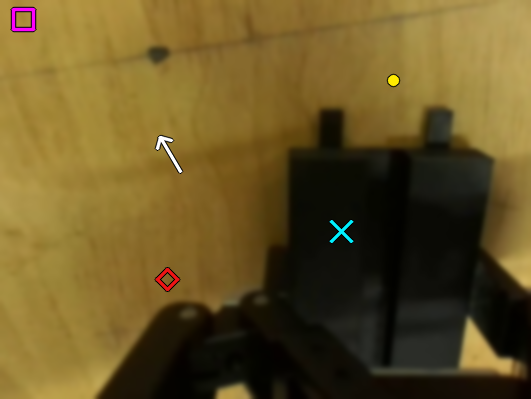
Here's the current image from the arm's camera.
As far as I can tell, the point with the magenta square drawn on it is 134 mm from the camera.
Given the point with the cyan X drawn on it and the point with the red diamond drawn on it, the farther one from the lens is the point with the red diamond drawn on it.
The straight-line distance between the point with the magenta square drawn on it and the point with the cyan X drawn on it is 112 mm.
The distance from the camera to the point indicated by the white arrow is 147 mm.
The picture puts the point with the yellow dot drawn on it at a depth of 140 mm.
